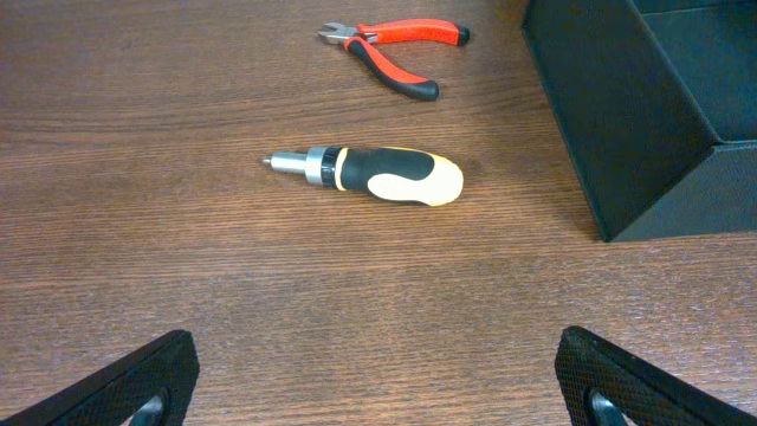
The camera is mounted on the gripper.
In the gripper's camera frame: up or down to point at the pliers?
up

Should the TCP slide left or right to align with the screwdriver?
right

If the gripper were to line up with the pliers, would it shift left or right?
right

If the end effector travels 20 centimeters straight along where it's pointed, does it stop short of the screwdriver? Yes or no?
No

